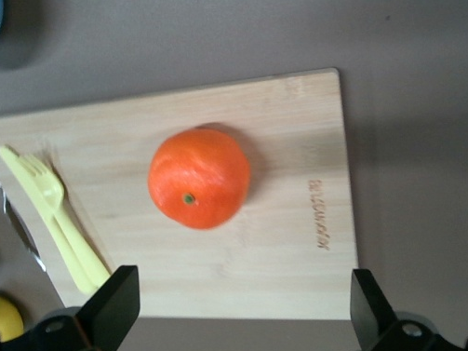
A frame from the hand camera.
From the camera's view, would pushing the pale yellow fork @ (50, 190) on its left side make it slide toward the orange @ (198, 178)?

yes

Which side of the pale yellow fork @ (50, 190) needs a block so the orange @ (198, 178) can't slide sideways into it, left or right, from the camera's view?

right

